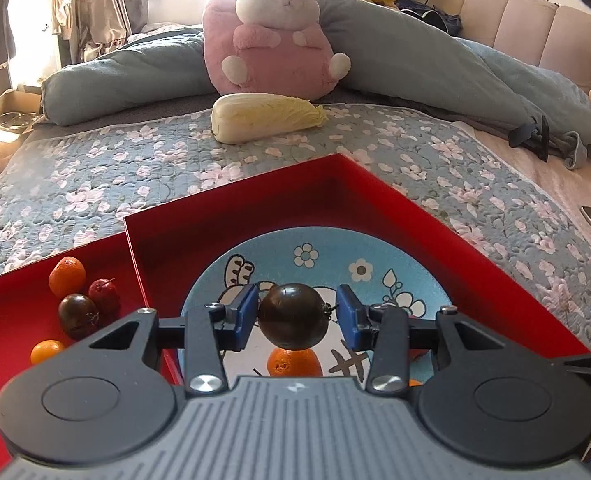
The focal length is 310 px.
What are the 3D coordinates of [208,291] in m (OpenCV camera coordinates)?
(-0.066, 0.040, 0.228)

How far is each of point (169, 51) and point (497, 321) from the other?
0.798 m

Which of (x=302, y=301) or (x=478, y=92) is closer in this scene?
(x=302, y=301)

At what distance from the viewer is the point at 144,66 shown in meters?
0.573

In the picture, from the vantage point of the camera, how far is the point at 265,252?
0.266 metres

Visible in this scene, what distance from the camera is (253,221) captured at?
0.303 m

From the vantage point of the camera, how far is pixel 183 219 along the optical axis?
0.263 metres

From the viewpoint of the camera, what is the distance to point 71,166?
16.36 inches

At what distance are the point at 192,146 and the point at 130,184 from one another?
13.3cm

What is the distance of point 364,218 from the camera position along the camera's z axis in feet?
1.038

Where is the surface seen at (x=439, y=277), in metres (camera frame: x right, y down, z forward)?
(0.130, 0.035, 0.257)

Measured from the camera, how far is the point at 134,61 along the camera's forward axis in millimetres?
564

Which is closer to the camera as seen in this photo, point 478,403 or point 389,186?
point 478,403

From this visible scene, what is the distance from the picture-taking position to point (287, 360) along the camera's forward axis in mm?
172

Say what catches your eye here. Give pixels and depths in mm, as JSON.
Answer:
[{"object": "napa cabbage", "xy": [265, 116], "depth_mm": 464}, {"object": "red box", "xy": [380, 192], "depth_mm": 291}, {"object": "floral quilt", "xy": [133, 176], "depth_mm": 398}, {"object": "red fruit", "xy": [103, 294], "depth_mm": 217}, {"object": "pink plush rabbit", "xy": [273, 32], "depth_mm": 526}, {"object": "blue cartoon plate", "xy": [404, 279], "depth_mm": 250}]

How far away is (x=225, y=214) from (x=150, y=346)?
0.215 meters

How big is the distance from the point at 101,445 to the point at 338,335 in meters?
0.205

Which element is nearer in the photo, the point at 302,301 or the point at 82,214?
the point at 302,301
